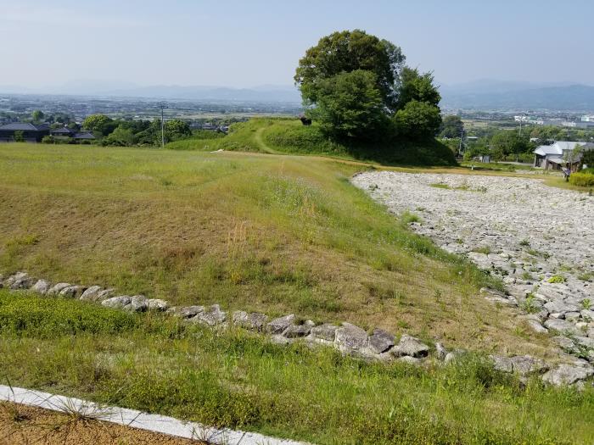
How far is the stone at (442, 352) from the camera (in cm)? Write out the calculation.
Endpoints: (435, 343), (445, 357)
Physical size: about 27.9 cm
Size in the image = sqrt((445 - 435)^2 + (357 - 343)^2) = 17 px
Focal length: about 470 px
Depth = focal length * physical size / size in the image = 470 * 27.9 / 17 = 771.4 cm
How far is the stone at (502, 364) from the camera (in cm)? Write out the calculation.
Endpoints: (489, 357), (512, 363)
Physical size: about 35.6 cm
Size in the image = sqrt((512 - 489)^2 + (363 - 357)^2) = 24 px
Depth = focal length * physical size / size in the image = 470 * 35.6 / 24 = 697.2 cm
